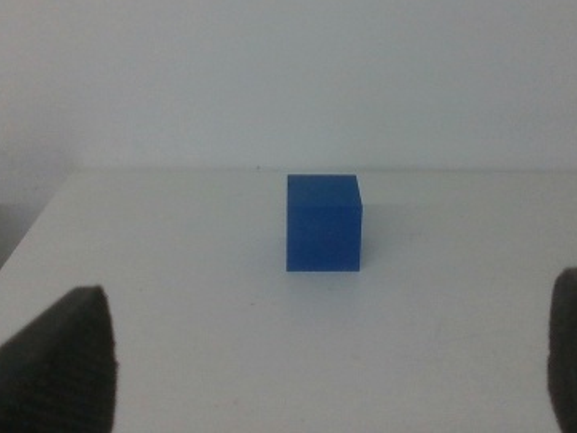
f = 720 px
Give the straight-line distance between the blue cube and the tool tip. Around 0.371 metres.
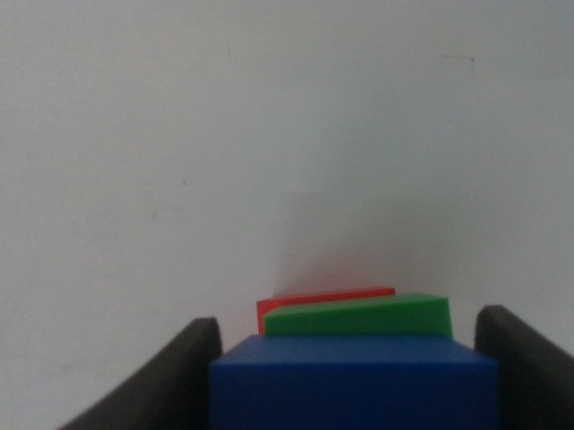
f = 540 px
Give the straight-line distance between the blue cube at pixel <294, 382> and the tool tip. Around 0.019 metres.
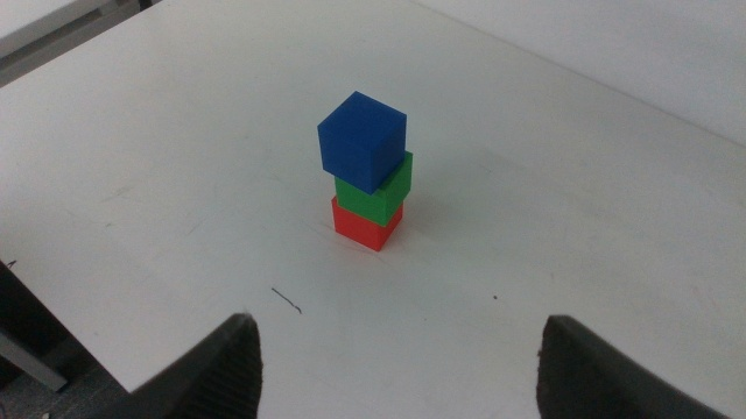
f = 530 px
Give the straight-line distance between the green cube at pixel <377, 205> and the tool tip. Around 0.332 metres.
